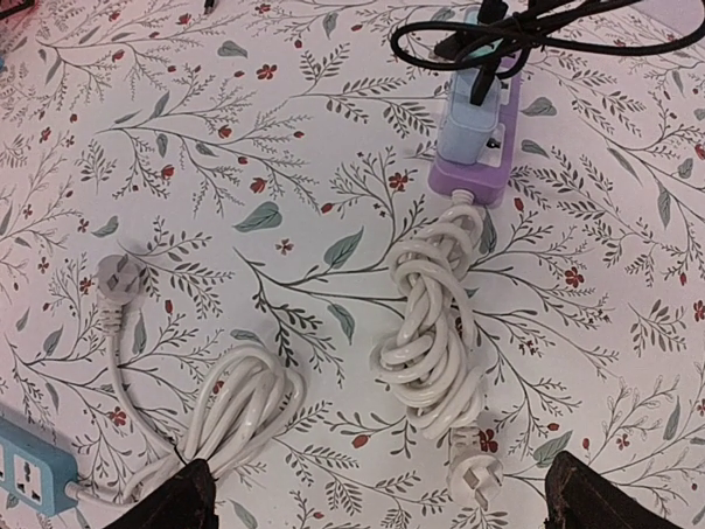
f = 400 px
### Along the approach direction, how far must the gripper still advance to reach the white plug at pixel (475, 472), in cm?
7.4 centimetres

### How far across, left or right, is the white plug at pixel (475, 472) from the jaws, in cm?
5.6 centimetres right

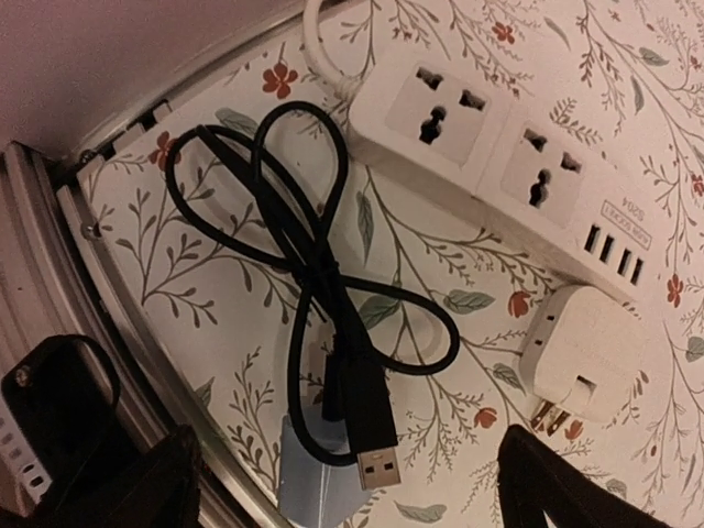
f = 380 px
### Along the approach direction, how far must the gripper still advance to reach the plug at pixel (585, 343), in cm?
5.5 centimetres

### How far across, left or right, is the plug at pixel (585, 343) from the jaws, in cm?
10.9 centimetres right

